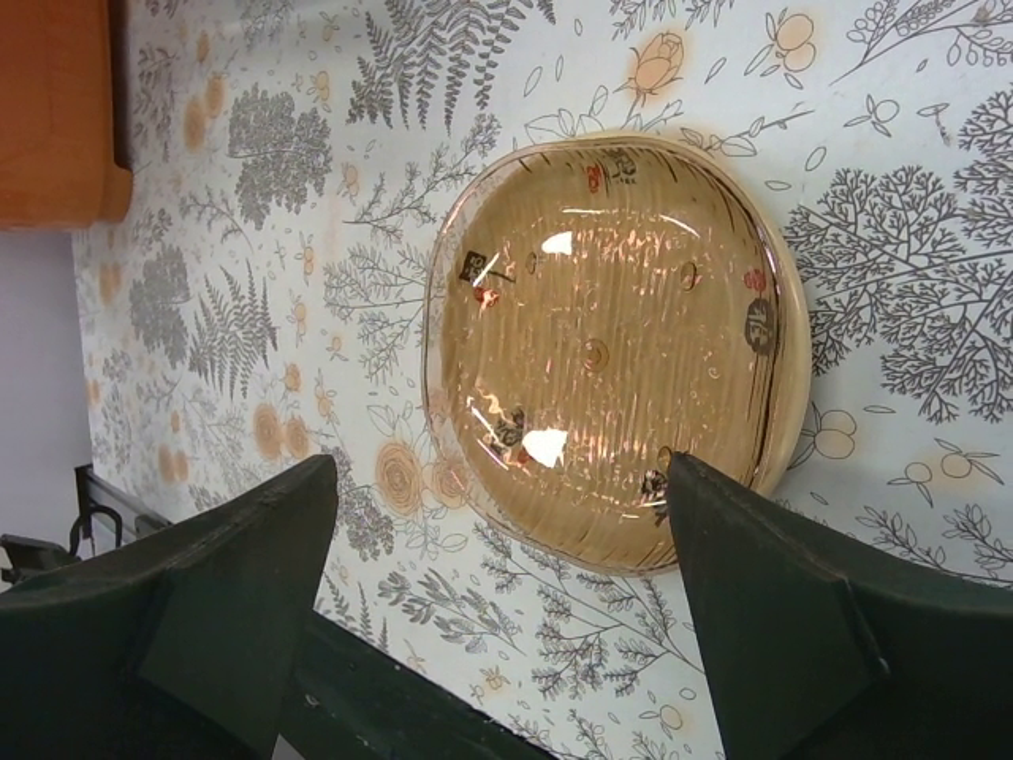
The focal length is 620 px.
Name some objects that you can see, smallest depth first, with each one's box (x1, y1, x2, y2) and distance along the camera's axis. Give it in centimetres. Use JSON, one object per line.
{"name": "beige plate", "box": [424, 135, 810, 573], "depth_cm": 23.1}
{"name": "orange plastic container", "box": [0, 0, 133, 228], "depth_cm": 51.9}

